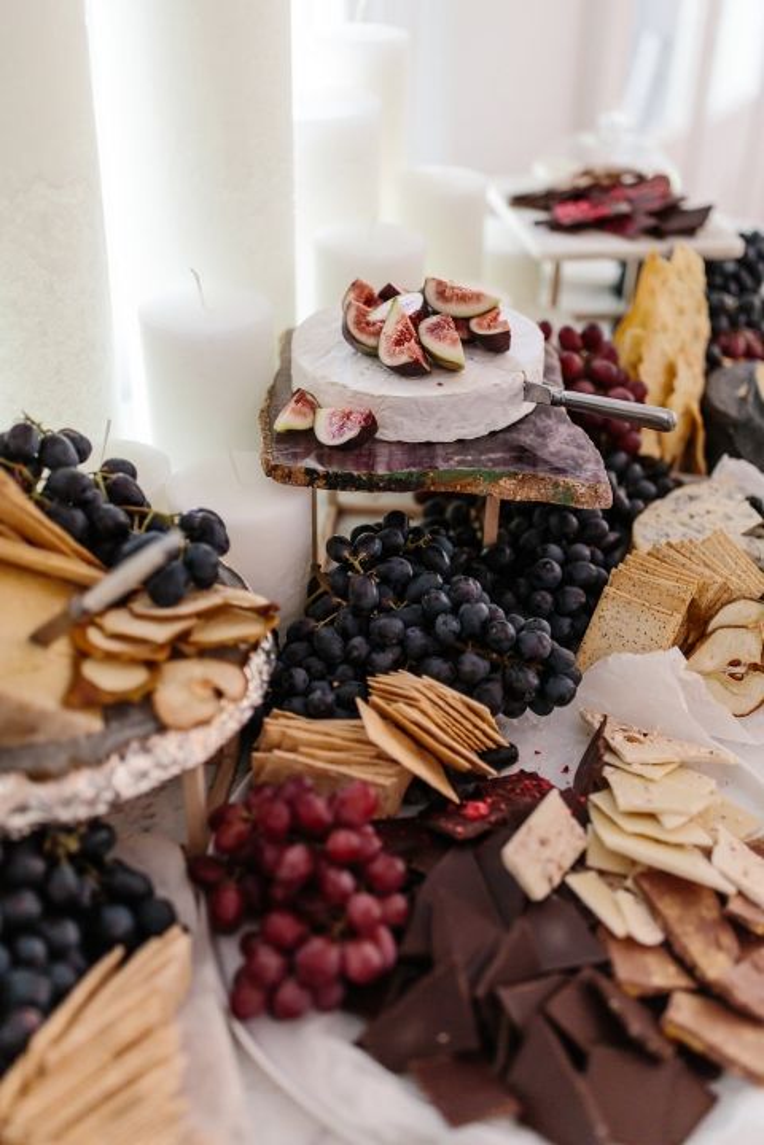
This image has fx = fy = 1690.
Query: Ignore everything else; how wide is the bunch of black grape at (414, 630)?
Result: about 16.9 centimeters
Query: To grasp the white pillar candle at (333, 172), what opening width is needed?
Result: about 6.6 centimeters
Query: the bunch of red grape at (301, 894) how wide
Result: about 10.4 centimeters
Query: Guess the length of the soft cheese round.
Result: about 16.0 centimeters
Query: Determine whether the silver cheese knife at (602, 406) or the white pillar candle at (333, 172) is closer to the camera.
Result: the silver cheese knife
